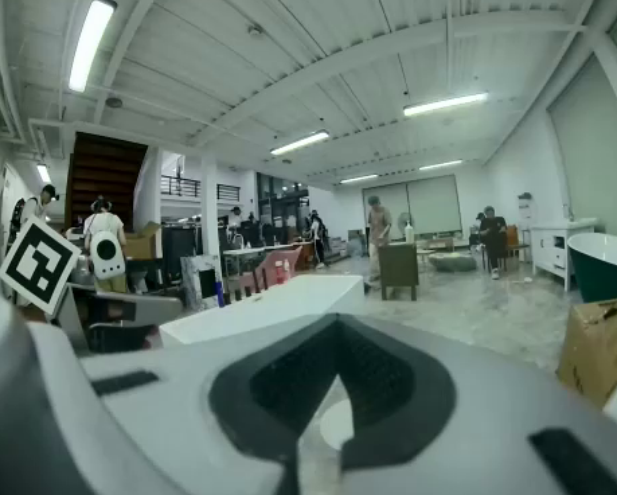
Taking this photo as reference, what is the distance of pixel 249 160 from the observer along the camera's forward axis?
4.260m

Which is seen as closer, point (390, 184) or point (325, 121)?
point (325, 121)

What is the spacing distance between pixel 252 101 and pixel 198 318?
8.245ft

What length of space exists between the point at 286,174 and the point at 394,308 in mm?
3788

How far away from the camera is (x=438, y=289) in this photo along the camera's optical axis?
257.5 cm

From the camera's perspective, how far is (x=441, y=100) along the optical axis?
178.2 centimetres

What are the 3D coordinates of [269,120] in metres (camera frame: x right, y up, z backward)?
(-0.681, 1.988, -2.871)

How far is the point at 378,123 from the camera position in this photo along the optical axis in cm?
296.4

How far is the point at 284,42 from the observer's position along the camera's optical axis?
1.407 m

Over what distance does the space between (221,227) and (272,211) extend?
1.558 metres

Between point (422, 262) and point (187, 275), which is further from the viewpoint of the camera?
point (422, 262)

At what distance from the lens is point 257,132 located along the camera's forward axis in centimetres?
321.4

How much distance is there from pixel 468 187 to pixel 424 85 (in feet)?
10.505

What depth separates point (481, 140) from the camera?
3275mm

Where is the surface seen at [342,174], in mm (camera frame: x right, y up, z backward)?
(820, 1846, -4847)

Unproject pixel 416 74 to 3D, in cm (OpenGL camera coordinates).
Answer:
(127.5, 213.1, -174.0)

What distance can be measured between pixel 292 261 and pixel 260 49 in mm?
2397

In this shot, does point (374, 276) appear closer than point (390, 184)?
Yes

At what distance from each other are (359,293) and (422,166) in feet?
13.467

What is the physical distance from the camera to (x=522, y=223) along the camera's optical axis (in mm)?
2541

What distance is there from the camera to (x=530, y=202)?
93.41 inches

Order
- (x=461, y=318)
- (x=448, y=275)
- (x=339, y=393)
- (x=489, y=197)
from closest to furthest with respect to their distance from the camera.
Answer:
(x=339, y=393) < (x=461, y=318) < (x=448, y=275) < (x=489, y=197)

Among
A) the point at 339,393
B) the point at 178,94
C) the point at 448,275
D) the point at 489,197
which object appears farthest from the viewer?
the point at 489,197
